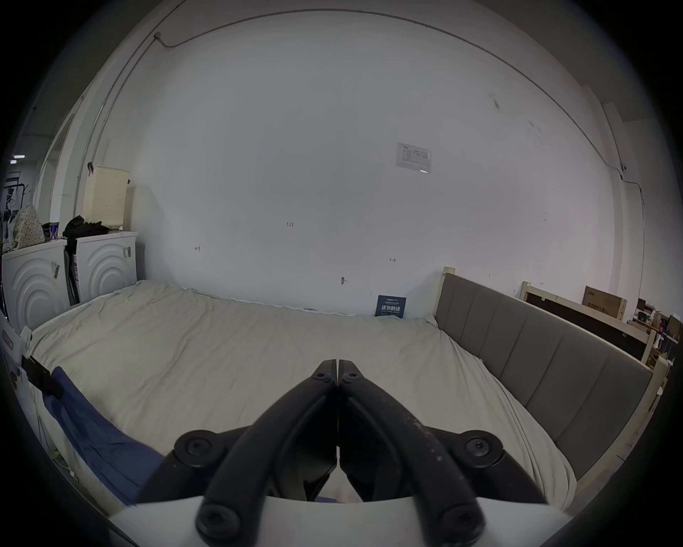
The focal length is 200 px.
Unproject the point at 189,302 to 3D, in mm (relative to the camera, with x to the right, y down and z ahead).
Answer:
(-799, 151, 860)

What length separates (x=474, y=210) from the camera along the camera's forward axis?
1089 millimetres

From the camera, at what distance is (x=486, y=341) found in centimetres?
60.9

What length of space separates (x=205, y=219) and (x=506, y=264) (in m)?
2.085

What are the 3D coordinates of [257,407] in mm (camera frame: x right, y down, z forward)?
(-203, 322, 394)

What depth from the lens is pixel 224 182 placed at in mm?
1038

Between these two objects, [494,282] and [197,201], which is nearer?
[197,201]

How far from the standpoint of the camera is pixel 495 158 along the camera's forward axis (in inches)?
39.87

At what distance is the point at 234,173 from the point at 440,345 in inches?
57.03

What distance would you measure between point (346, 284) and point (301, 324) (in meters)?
0.384

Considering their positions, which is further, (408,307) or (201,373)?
(408,307)

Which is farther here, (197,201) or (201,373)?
(197,201)

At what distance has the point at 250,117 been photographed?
95.3 centimetres

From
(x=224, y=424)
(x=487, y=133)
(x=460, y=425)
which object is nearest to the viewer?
(x=224, y=424)

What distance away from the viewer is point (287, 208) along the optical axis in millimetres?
1080

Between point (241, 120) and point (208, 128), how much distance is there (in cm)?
27.0

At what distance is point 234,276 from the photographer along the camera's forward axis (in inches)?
44.99

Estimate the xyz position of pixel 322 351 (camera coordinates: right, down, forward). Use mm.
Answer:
(-71, 279, 696)

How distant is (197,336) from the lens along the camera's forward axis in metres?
0.604

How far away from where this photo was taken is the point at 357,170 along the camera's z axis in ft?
3.441

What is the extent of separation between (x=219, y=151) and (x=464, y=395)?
5.649ft

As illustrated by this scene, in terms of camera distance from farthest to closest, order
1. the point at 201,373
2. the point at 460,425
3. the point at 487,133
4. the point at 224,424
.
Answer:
the point at 487,133, the point at 201,373, the point at 460,425, the point at 224,424

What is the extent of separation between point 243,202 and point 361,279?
0.841 m
